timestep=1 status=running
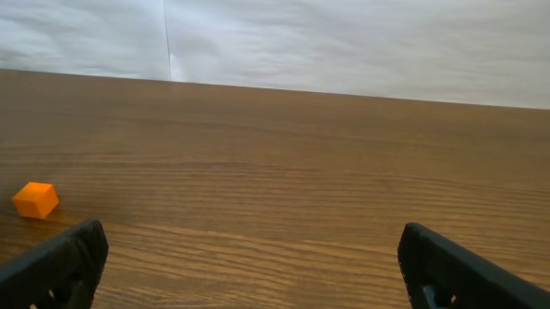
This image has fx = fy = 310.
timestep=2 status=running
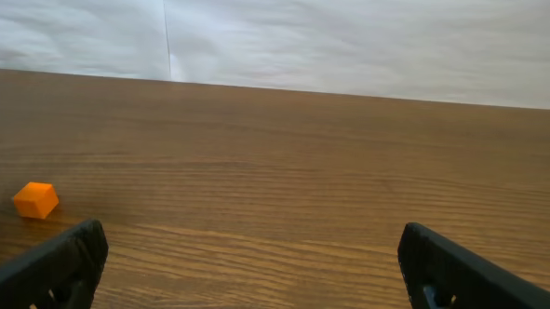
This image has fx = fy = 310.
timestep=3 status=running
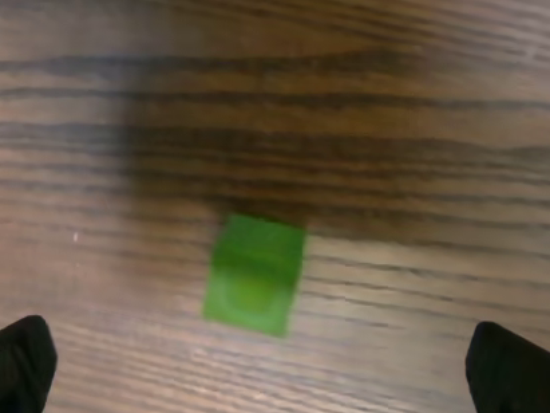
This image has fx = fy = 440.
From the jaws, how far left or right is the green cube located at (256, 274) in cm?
0.1 centimeters left
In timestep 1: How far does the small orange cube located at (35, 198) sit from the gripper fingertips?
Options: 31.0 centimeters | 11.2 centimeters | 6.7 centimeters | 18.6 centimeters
31.0 centimeters
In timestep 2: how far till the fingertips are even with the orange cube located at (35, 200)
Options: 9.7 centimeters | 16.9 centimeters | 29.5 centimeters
16.9 centimeters
